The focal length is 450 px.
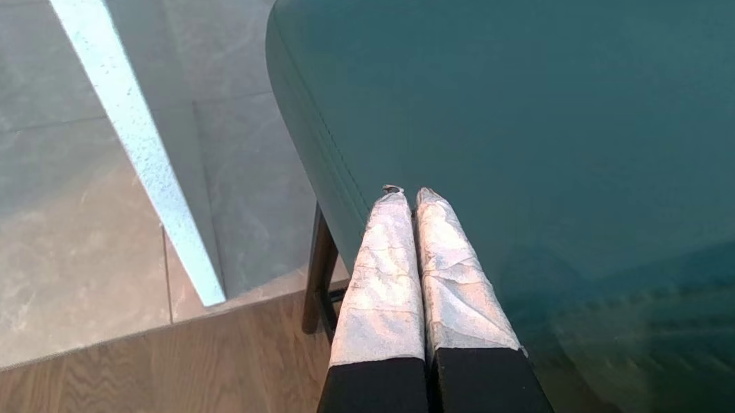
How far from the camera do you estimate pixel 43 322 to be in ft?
2.597

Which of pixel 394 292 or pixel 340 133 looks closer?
pixel 394 292

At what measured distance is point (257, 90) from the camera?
122.4cm

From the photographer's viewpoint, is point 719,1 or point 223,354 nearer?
point 719,1

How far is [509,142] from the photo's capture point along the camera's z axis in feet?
0.914

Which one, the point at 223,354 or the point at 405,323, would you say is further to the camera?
the point at 223,354

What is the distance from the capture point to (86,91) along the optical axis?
47.48 inches

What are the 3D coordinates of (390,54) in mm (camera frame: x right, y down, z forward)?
(17, -108, 325)

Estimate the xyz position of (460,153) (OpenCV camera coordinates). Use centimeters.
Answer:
(5.7, -3.2, 27.1)

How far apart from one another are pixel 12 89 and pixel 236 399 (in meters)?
1.060

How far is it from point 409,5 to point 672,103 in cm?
20.4

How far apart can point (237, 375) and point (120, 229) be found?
419 mm

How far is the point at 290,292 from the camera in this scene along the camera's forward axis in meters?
0.857

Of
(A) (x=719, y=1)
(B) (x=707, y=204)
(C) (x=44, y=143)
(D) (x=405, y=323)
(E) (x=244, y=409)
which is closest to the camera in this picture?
(D) (x=405, y=323)

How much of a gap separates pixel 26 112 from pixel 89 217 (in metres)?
0.425

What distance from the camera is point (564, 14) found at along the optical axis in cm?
36.6

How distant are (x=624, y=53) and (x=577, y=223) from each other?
0.585ft

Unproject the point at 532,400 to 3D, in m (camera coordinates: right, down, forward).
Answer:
(0.027, 0.031, 0.070)

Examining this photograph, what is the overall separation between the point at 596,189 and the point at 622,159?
0.035m

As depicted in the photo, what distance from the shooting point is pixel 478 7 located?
364mm

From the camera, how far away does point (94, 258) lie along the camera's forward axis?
0.882 m

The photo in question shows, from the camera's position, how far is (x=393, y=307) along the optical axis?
90 mm

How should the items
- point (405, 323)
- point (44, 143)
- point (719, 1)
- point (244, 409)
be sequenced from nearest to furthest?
point (405, 323) < point (719, 1) < point (244, 409) < point (44, 143)
